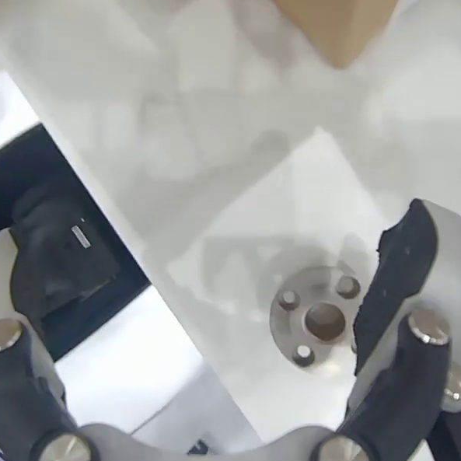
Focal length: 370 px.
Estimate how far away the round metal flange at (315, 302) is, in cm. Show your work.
True size ≈ 5.4 cm
Opposite edges: (305, 368), (322, 266)
Apparent size = √((322 - 305)² + (368 - 266)²) = 103 px
Distance from the camera = focal length · true size / apparent size = 370 · 5.4 / 103 = 19.4 cm
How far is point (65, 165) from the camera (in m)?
0.613
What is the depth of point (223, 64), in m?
0.216
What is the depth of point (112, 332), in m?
0.492
